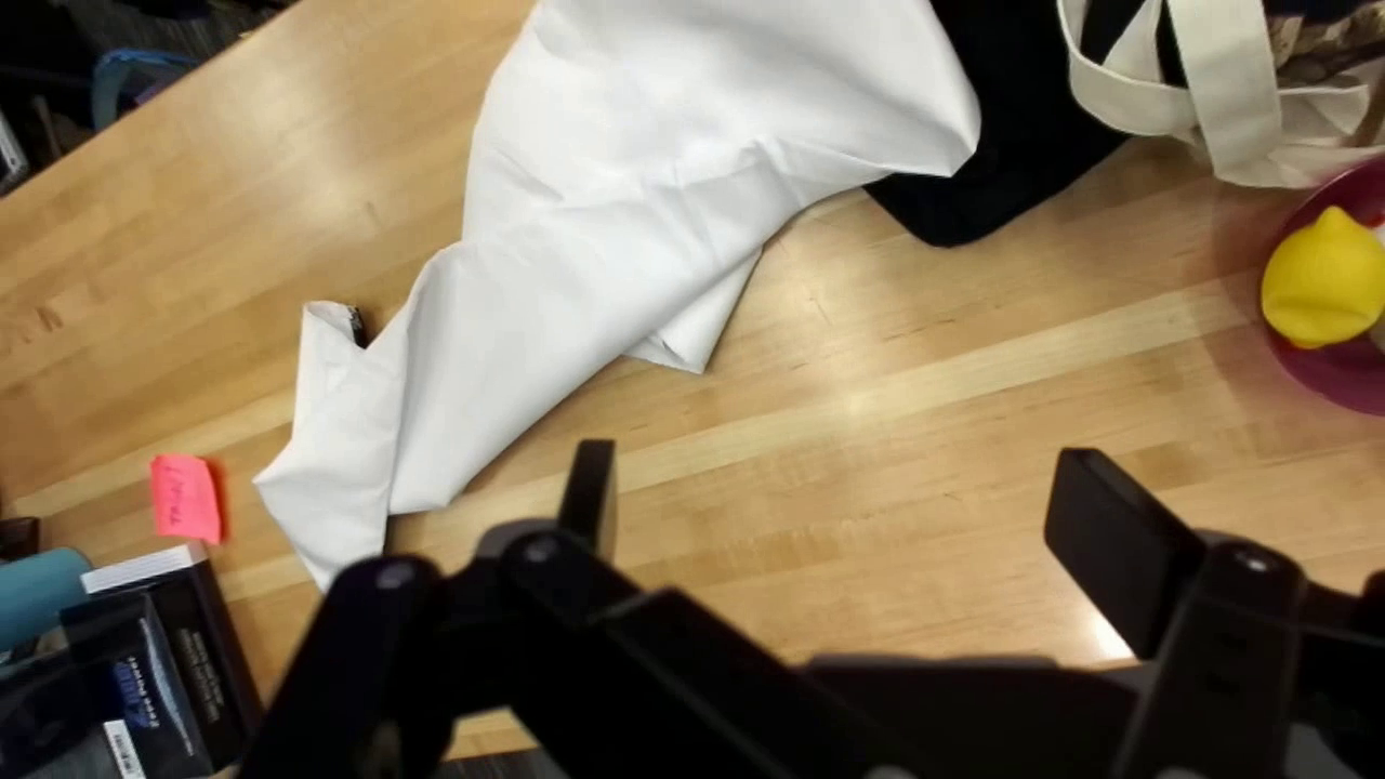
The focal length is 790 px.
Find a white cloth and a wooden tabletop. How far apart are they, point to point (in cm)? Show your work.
White cloth: pixel (607, 238), depth ≈ 50.1 cm
Wooden tabletop: pixel (867, 488), depth ≈ 50.5 cm
Offset in the image plane ≈ 22.9 cm
Depth offset = 50.5 − 50.1 = 0.4 cm
Total distance = √(offset in the image plane² + depth offset²) = √(22.9² + 0.4²) = 22.9 cm
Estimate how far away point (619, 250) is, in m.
0.497
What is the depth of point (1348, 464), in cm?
41.7
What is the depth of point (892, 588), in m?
0.509
